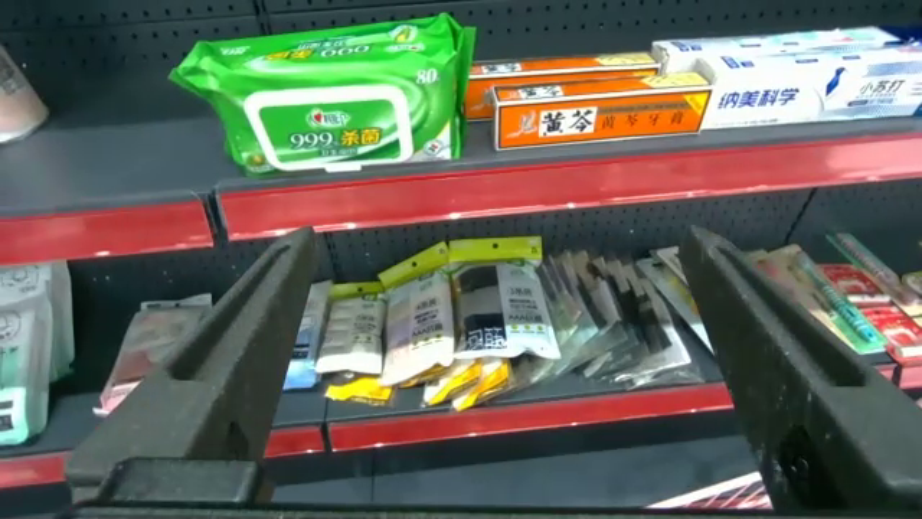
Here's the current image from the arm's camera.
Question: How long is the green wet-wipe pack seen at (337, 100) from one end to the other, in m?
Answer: 0.185 m

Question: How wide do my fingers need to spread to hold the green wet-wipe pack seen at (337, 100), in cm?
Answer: 10.5 cm

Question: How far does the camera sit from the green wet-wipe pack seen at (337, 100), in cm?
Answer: 33.9 cm

